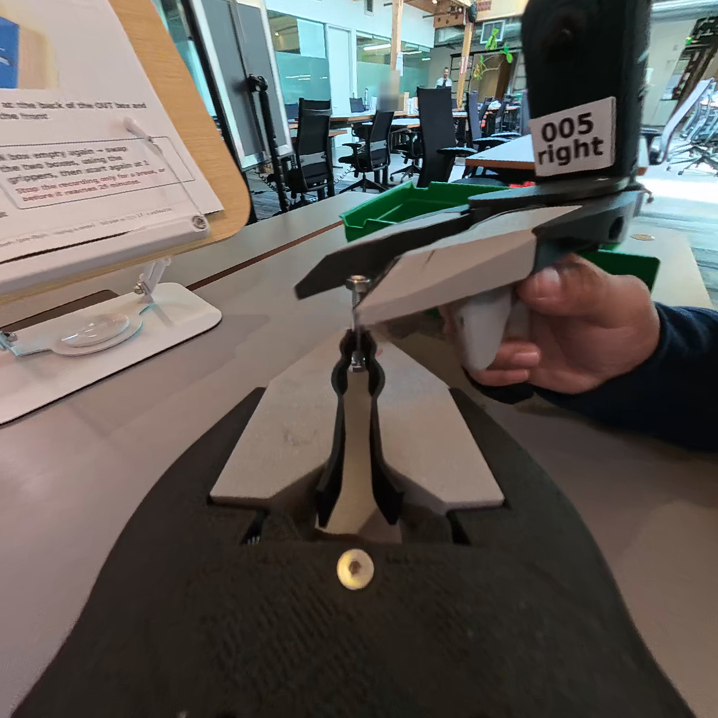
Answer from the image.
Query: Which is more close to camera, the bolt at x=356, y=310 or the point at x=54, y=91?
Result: the bolt at x=356, y=310
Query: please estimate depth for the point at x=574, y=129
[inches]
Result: 5.9 inches
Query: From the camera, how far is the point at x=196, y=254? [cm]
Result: 53.1 centimetres
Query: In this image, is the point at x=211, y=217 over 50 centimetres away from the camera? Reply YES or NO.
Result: NO
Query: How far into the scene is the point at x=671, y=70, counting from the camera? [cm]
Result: 495.7 centimetres
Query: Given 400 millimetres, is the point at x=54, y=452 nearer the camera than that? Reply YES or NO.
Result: YES
